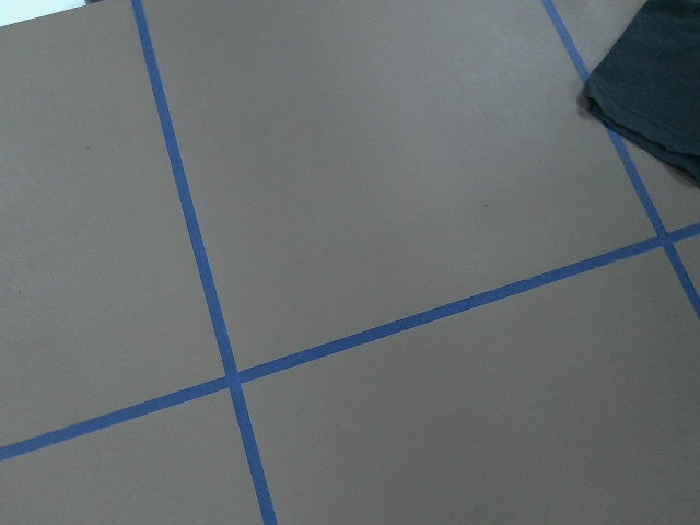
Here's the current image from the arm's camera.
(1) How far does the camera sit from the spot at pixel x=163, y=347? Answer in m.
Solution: 0.427 metres
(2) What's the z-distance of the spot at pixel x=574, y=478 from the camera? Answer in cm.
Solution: 40.9 centimetres
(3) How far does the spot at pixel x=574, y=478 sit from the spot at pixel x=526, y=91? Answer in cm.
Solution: 35.2 centimetres
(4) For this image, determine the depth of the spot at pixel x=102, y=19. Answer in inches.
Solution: 19.9 inches
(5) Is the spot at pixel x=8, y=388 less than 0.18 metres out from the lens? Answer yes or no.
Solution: No
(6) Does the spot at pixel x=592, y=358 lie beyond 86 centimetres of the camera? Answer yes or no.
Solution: No
